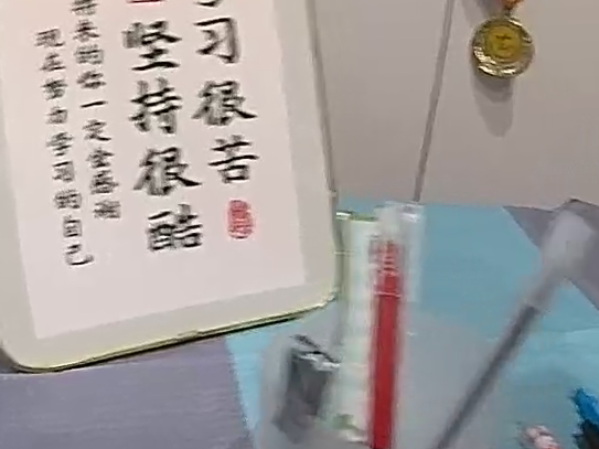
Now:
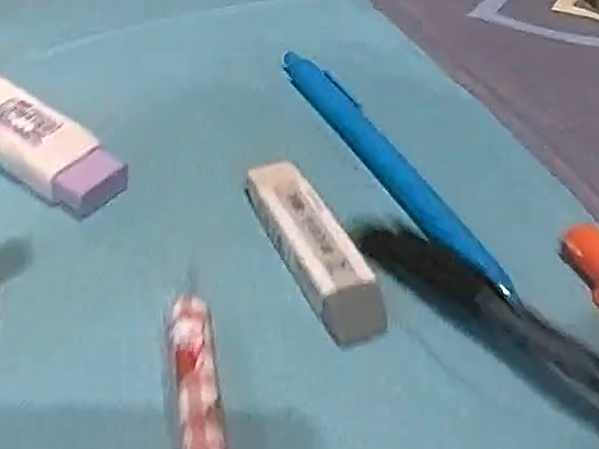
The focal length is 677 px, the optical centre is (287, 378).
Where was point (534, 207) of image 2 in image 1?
out of view
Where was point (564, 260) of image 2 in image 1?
out of view
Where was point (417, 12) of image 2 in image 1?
out of view
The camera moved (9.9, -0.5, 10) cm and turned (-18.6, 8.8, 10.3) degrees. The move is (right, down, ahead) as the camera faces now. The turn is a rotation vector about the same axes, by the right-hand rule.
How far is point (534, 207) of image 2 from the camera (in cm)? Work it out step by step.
In image 1: out of view, so can't triangulate
Depth by eye ~ 21.4 cm
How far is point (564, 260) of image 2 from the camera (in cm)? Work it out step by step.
In image 1: out of view, so can't triangulate
Depth by eye ~ 20.1 cm
